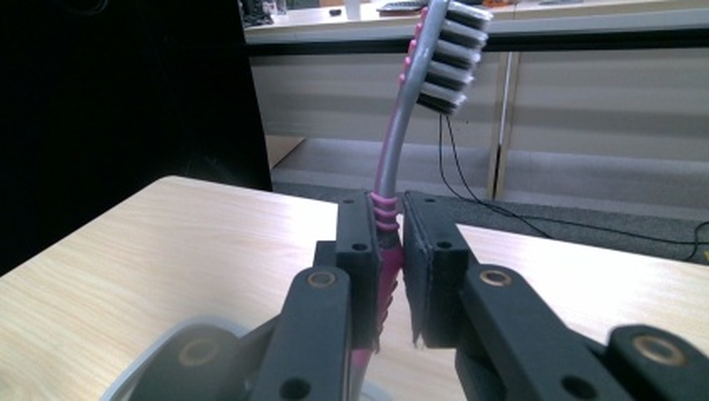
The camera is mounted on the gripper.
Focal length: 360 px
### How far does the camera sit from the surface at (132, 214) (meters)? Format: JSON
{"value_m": 0.554}

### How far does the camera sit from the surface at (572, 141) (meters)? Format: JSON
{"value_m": 1.323}

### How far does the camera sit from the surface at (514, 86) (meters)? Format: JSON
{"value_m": 1.283}

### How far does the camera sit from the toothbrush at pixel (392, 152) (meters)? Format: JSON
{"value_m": 0.098}

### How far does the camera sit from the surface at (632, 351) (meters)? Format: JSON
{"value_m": 0.052}

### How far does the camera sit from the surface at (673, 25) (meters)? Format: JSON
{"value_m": 0.767}

